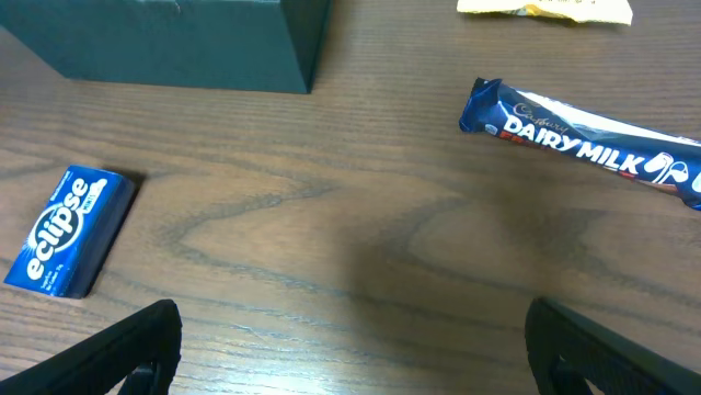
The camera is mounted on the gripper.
Query: Estimate how far from the lens the point at (125, 144) is. No need to be exact. Answer in a sentence.
Result: It's 253 millimeters away.
Query: The point at (22, 277) is how far from the camera? No need to be exact. Tell me briefly.
Result: Estimated at 198 millimeters.
Query: Next, the distance between the point at (689, 115) and the point at (662, 109). No need to be exact. Tell me briefly.
Result: Close to 15 millimeters.
Query: Which is nearer in depth, the point at (662, 109) or the point at (342, 317)? Answer in a sentence.
Result: The point at (342, 317) is nearer.
Query: What's the distance to the point at (448, 26) from the camera position? No need to be exact. Tell me briefly.
Result: Maybe 268 millimeters.
Query: Give the depth of the point at (220, 123) relative to the camera. No need to be exact. Answer in a sentence.
Result: I'd say 253 millimeters.
